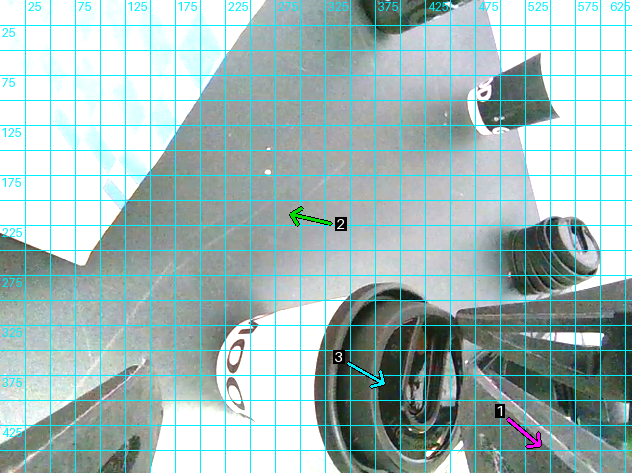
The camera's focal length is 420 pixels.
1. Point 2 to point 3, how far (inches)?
6.4 in.
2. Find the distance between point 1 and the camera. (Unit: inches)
2.5 in.
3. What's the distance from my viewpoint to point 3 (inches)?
6.7 in.
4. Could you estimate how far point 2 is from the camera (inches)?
12.1 in.
